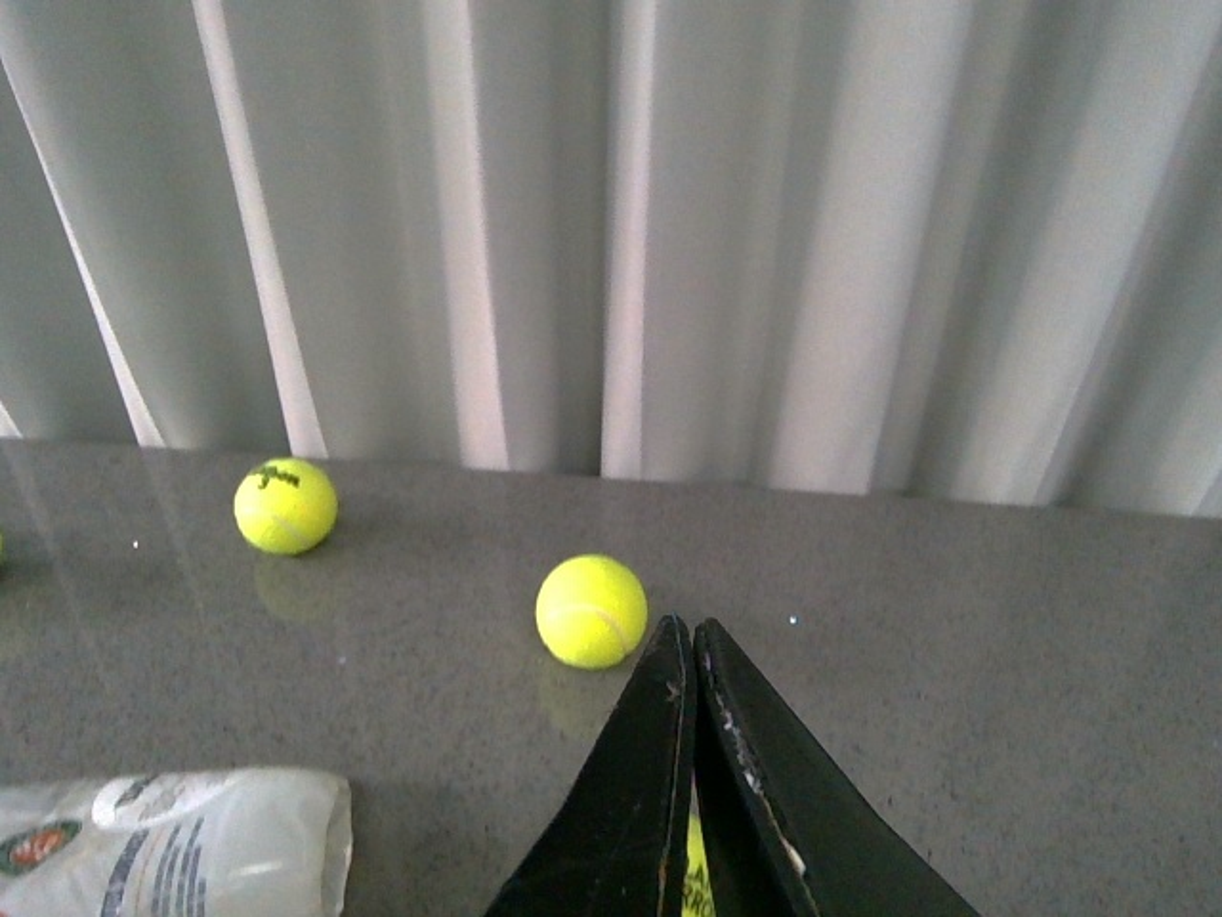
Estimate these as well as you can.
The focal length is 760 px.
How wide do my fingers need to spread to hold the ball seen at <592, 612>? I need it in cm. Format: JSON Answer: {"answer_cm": 6.5}
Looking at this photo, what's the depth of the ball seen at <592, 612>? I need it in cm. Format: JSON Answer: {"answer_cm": 44.0}
